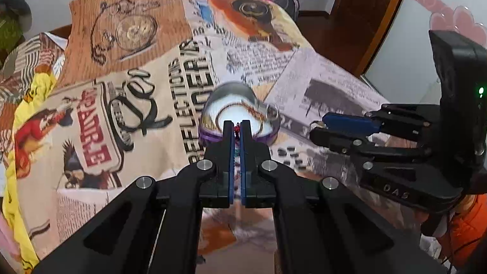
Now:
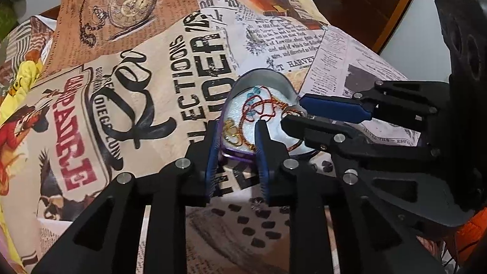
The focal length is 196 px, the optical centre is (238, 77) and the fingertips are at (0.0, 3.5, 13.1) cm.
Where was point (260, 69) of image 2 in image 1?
[233, 83]
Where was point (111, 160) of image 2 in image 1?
[124, 146]
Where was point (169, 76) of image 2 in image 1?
[168, 88]
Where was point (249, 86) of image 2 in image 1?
[225, 94]
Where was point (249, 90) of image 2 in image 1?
[224, 97]
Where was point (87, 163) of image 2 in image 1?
[105, 148]
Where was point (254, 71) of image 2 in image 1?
[229, 84]
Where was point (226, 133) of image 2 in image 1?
[205, 123]
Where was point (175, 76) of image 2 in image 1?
[172, 88]
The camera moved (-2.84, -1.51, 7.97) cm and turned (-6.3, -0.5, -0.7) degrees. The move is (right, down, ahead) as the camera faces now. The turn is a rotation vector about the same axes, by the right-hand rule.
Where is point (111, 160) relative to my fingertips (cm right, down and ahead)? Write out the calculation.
Same point in image 1: (124, 146)
Lens distortion: too large to triangulate
Depth ≈ 15.0 cm
Right of the camera ≈ -12.4 cm
Down from the camera ≈ 8.2 cm
Offset = (right, down, depth) - fingertips = (-12.4, 8.2, 15.0) - (0.0, 3.5, 13.1) = (-12.4, 4.7, 1.9) cm
Between the fingers? no
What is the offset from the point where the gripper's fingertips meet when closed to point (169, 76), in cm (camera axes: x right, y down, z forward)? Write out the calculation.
Same point in image 1: (168, 88)
Lens distortion: too large to triangulate
Depth ≈ 20.2 cm
Right of the camera ≈ -7.4 cm
Down from the camera ≈ -0.1 cm
Offset = (right, down, depth) - fingertips = (-7.4, -0.1, 20.2) - (0.0, 3.5, 13.1) = (-7.4, -3.6, 7.1) cm
Between the fingers? no
